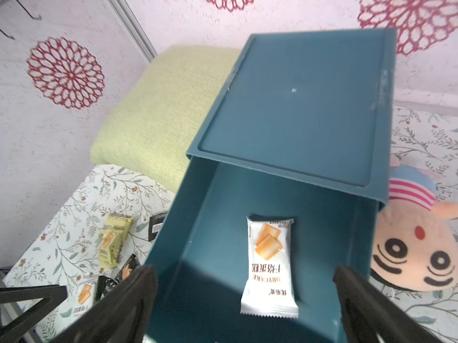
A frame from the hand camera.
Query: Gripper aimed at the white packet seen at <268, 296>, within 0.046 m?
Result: No
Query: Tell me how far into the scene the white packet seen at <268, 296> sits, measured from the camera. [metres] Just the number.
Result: 0.182
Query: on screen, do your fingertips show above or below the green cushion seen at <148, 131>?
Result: Below
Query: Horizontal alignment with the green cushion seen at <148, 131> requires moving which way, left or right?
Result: left
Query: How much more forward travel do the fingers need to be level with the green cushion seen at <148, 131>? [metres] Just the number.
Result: 0.313
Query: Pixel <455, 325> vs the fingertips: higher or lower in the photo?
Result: Lower
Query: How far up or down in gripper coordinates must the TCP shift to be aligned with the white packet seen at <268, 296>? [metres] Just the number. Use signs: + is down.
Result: 0.094
